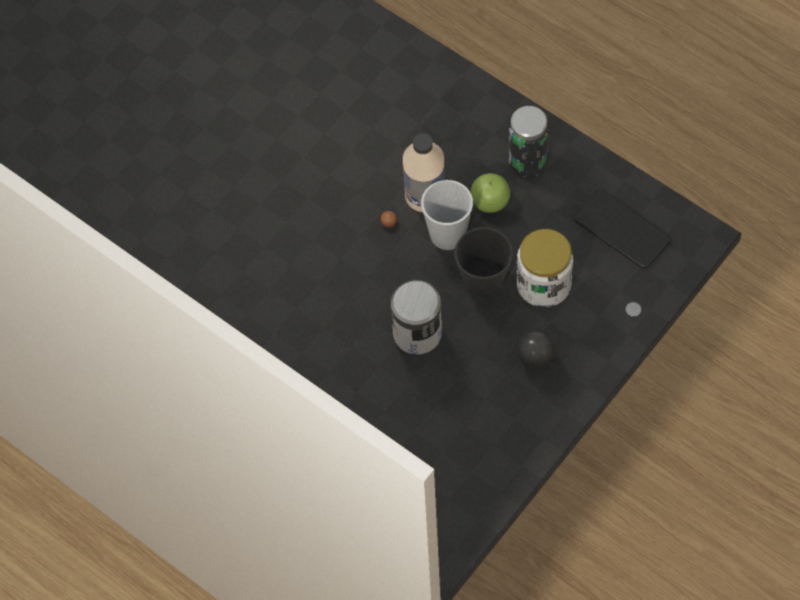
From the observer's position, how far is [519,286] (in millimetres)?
3467

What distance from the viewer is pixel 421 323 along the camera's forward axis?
3.354m

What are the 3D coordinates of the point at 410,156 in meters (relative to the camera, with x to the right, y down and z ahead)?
(0.016, -0.219, 3.458)

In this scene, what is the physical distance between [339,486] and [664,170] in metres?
1.620

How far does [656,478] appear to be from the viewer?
414.3 cm

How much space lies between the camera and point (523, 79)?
454.5cm

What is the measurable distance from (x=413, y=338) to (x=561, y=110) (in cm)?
123.2

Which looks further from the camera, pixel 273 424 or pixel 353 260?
pixel 353 260

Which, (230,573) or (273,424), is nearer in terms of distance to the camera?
(273,424)

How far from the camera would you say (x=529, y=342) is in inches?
133.52

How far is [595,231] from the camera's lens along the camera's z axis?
3.527 m

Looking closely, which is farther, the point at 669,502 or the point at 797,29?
the point at 797,29

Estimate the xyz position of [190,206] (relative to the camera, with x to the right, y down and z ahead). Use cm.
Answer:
(-33.1, -14.8, 358.1)

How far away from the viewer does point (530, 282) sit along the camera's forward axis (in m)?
3.415

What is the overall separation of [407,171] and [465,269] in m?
0.177

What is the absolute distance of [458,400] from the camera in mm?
3412

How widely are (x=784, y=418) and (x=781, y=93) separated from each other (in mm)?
709
